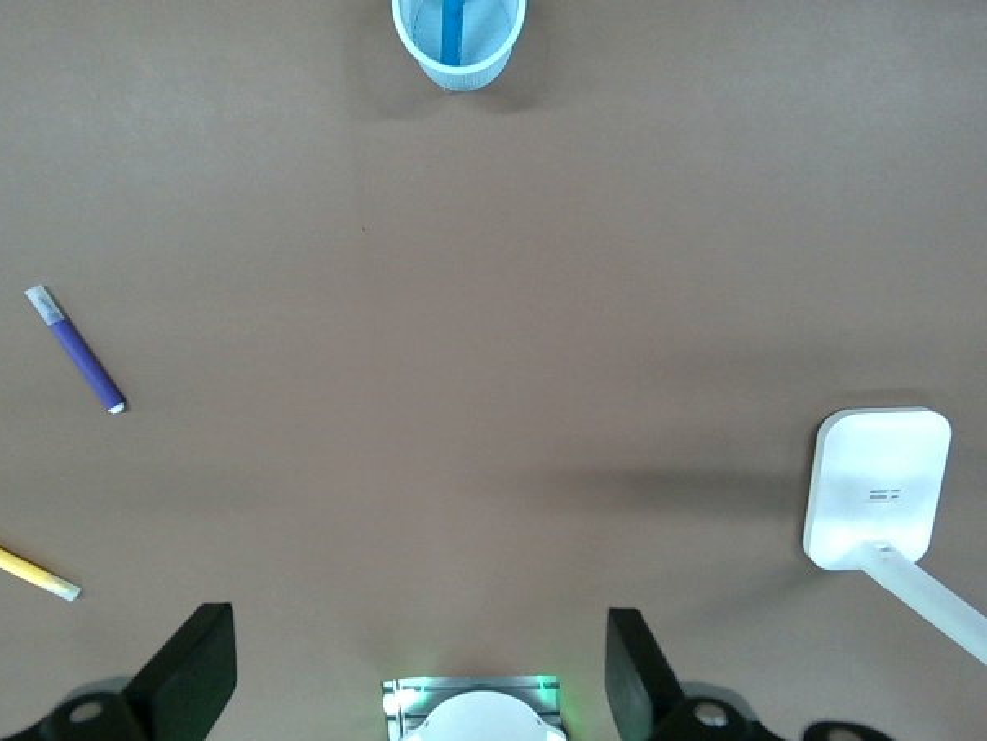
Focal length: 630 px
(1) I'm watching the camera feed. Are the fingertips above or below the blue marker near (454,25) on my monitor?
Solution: The fingertips appear below the blue marker near (454,25) in the picture.
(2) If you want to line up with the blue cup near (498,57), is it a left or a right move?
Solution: I'd say right.
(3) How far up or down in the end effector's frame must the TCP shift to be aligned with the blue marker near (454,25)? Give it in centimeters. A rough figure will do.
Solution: You'd move 29 centimeters up.
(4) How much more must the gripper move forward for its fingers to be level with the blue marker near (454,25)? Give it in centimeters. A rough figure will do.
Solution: 33 centimeters.
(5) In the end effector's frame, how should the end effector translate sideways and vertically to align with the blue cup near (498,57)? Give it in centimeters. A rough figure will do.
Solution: Move 3 centimeters right and 26 centimeters up.
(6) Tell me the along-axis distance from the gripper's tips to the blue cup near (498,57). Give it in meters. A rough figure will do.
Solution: Around 0.30 meters to go.
